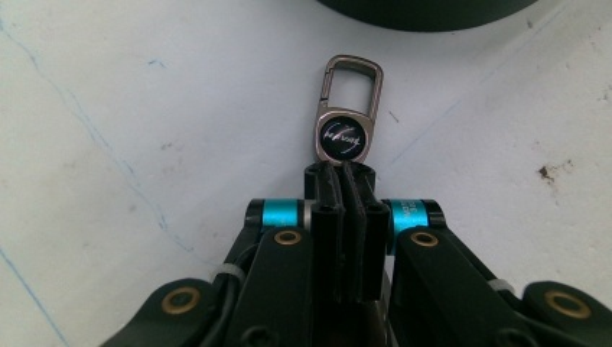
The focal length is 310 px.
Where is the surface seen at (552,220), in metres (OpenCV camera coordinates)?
(0.087, 0.017, 0.110)

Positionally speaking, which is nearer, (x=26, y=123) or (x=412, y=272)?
(x=412, y=272)

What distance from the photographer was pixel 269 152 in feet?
0.388

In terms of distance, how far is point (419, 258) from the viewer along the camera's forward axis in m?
0.066

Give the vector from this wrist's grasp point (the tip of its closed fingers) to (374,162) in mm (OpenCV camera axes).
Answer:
(16, -12, 3)

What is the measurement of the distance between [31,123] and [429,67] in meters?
0.159

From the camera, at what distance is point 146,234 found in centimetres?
11.7

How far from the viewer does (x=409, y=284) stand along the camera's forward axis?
0.066m

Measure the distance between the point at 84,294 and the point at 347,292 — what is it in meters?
0.100

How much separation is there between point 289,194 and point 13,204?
0.107 meters

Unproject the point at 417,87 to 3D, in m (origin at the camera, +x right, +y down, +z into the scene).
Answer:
(0.043, -0.033, 0.119)

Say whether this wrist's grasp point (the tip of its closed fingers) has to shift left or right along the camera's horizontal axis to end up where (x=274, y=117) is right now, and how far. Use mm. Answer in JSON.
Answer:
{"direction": "left", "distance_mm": 22}

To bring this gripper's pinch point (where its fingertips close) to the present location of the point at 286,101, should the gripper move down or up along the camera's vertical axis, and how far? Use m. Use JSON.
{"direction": "up", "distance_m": 0.035}

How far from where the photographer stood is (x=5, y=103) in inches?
4.99

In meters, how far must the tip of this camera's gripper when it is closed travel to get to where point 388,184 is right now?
0.021

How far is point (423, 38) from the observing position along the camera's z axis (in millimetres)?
122

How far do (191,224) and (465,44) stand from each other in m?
0.125

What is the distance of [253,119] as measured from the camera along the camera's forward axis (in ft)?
0.395

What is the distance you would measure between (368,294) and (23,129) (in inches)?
5.72

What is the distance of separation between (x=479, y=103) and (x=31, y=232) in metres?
0.177

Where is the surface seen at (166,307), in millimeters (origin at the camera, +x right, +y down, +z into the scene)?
(-25, 24, 55)

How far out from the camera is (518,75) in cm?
11.8

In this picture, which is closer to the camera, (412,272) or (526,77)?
(412,272)

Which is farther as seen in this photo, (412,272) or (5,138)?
(5,138)

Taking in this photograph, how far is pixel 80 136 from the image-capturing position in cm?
12.3
